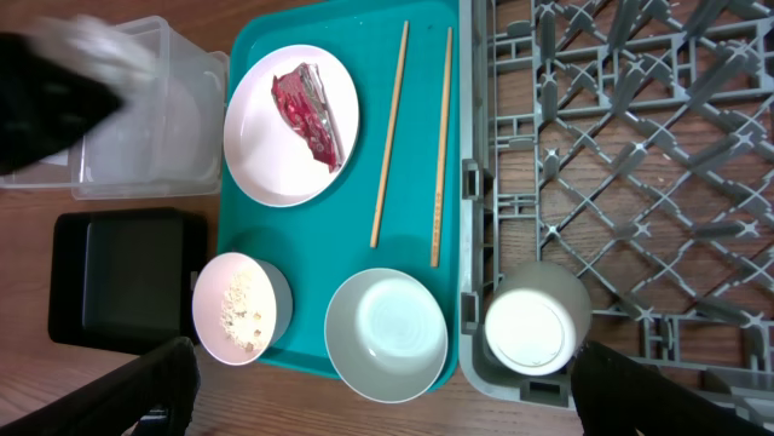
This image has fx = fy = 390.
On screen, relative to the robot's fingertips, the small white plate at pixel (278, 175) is higher.
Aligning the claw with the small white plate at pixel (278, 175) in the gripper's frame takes 5.0 inches to the left and 3.0 inches down.
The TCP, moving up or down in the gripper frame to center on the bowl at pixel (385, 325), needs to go 7.6 inches down.
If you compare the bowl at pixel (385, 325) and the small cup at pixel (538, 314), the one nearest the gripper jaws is the small cup.
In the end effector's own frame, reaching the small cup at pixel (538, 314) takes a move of 3.7 inches to the right, 3.3 inches down and 4.8 inches forward.
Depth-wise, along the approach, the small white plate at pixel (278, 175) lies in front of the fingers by 14.5 inches.
